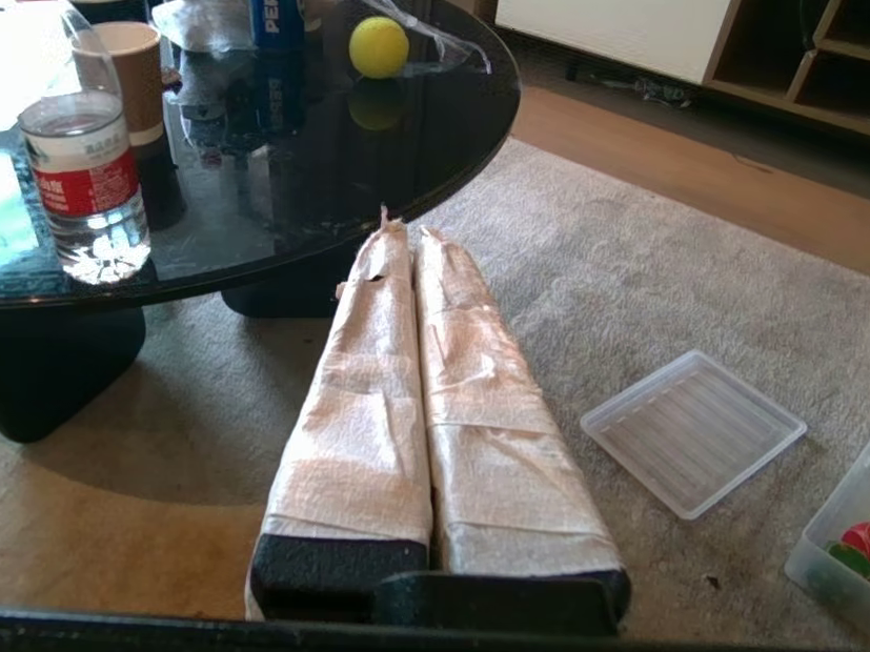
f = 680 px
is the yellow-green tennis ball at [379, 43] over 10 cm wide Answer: nope
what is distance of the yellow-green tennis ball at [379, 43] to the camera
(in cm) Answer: 74.5 cm
